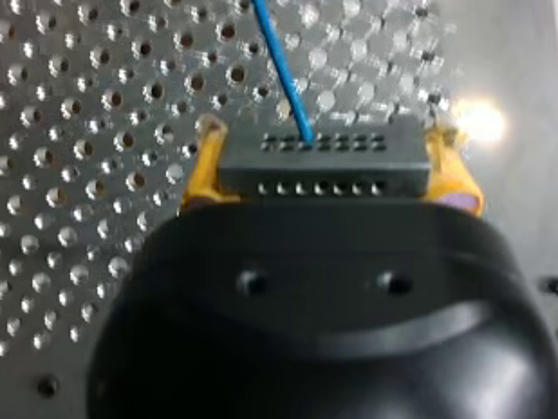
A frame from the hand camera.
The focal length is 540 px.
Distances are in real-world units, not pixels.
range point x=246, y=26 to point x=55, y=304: 0.169 metres
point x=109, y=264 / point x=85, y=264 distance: 0.012 metres
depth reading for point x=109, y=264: 0.278 metres
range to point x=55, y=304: 0.283 metres
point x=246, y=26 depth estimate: 0.254 metres
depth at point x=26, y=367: 0.291 metres
